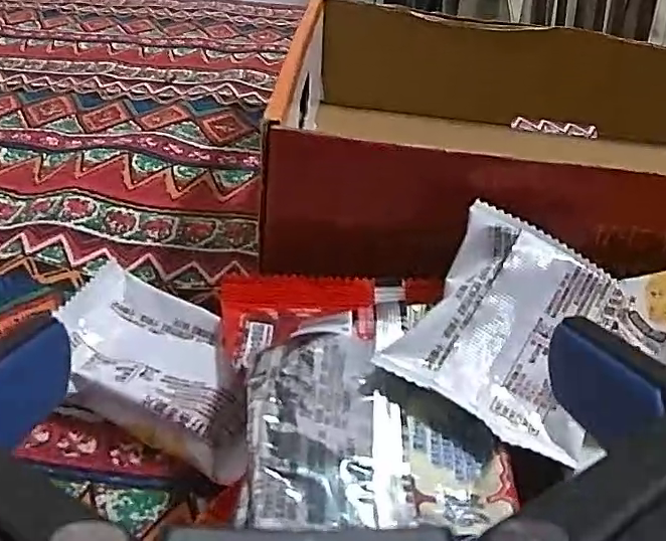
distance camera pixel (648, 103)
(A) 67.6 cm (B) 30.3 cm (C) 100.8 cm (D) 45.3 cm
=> D
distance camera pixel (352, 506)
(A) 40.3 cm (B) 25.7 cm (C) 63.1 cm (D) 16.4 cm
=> D
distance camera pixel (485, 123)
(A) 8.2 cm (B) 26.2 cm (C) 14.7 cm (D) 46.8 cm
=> D
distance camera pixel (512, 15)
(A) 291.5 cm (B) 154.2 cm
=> B
